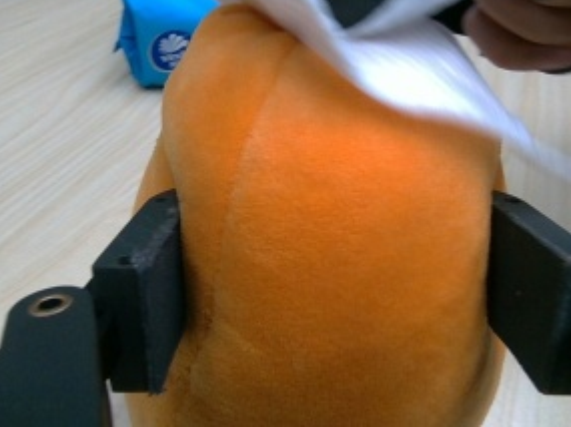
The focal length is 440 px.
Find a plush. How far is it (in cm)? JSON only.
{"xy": [335, 189], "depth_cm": 7.0}
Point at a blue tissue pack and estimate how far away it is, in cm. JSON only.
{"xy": [167, 1], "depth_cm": 28.3}
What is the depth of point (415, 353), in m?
0.075
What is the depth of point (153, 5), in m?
0.281
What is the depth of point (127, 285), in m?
0.065
